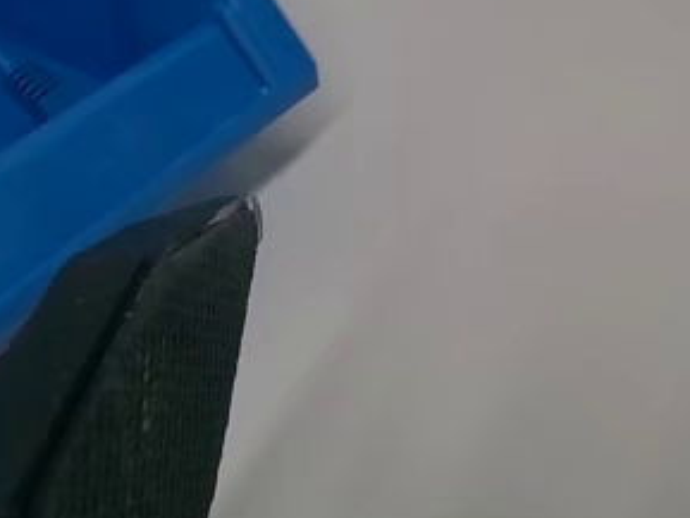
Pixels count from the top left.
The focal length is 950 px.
depth reading for the surface at column 103, row 111: 196 millimeters.
camera depth of the surface at column 196, row 99: 208 millimeters.
camera depth of the surface at column 414, row 304: 220 millimeters.
